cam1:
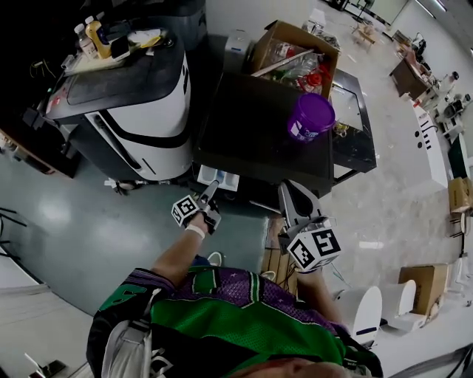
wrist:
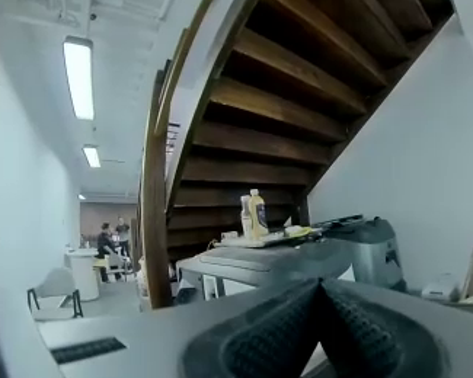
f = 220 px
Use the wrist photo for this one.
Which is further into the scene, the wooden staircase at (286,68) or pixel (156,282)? pixel (156,282)
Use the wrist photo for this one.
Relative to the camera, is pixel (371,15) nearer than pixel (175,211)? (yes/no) yes
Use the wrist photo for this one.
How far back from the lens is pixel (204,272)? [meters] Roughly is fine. roughly 0.8 meters
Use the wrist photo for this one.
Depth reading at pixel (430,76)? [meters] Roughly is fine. roughly 1.1 meters
